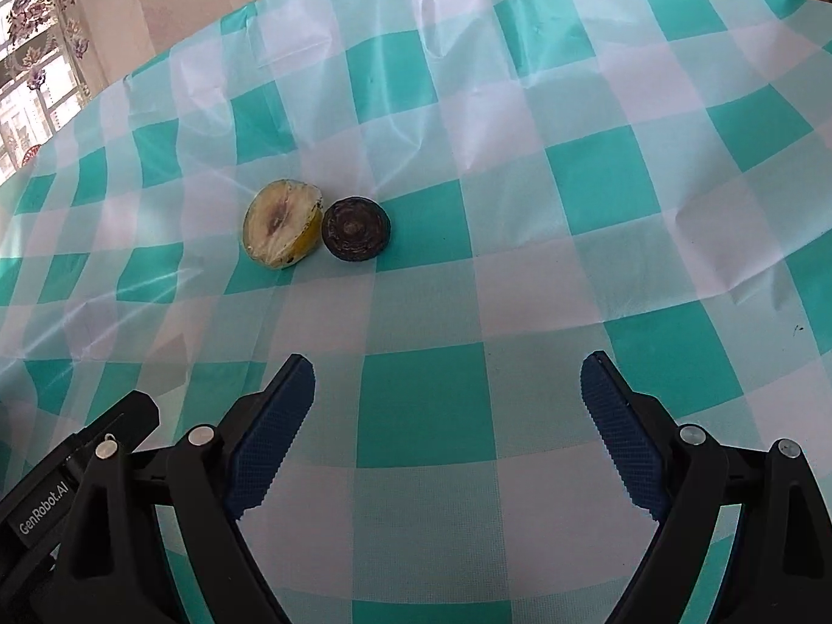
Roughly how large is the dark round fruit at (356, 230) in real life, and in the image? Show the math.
Physical size ≈ 3.9 cm
Edges: (356, 196), (356, 261)
Size in pixels = 261 - 196 = 65 px
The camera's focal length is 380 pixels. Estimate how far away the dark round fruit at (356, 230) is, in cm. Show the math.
Depth = focal length × physical size / size in pixels = 380 × 3.9 / 65 = 22.8 cm
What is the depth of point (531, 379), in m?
0.152
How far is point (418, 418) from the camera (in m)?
0.147
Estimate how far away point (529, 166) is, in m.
0.219
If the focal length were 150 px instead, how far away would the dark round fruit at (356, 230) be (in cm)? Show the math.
Depth = focal length × physical size / size in pixels = 150 × 3.9 / 65 = 9.0 cm
